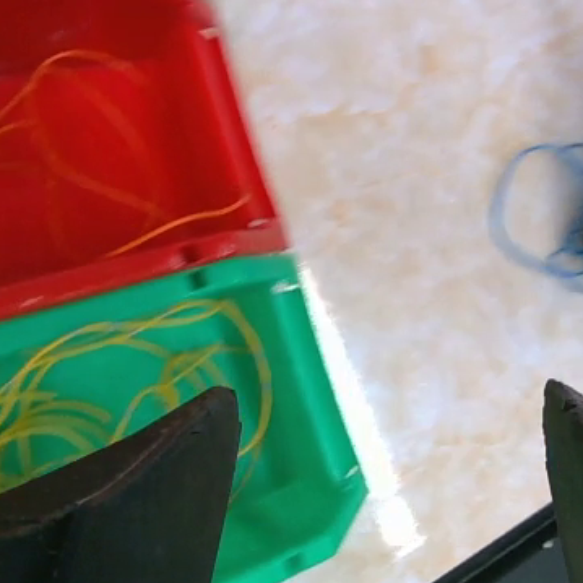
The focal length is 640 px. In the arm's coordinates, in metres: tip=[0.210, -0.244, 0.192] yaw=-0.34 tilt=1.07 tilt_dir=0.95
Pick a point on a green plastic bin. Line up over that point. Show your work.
Green plastic bin: at (294, 509)
Spot straight below the gripper: (225, 403)
Error right in the image ≈ 0.024 m
Error up in the image ≈ -0.047 m
Image right, in the arm's axes = (cos(yaw), sin(yaw)) = (cos(-0.34), sin(-0.34)) = (0.943, -0.333)
Image up, in the arm's axes = (-sin(yaw), cos(yaw)) = (0.333, 0.943)
Move = error right * image right + error up * image up = 0.024 * (0.943, -0.333) + (-0.047) * (0.333, 0.943) = (0.007, -0.052) m
Goal = tip + move = (0.210, -0.244) + (0.007, -0.052) = (0.217, -0.296) m
Distance to move = sqrt(0.007^2 + (-0.052)^2) = 0.052 m
Lined up before the move (within 0.02 m)? 0.052 >= 0.02, so no
